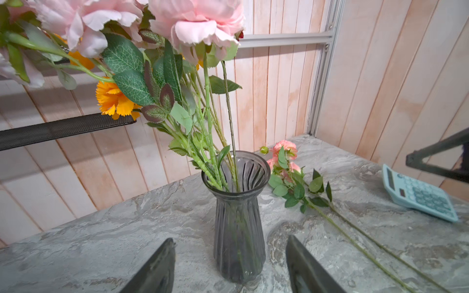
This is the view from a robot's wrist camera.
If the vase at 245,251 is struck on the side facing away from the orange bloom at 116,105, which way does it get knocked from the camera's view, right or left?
left
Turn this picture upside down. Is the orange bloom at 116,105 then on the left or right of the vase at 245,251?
right
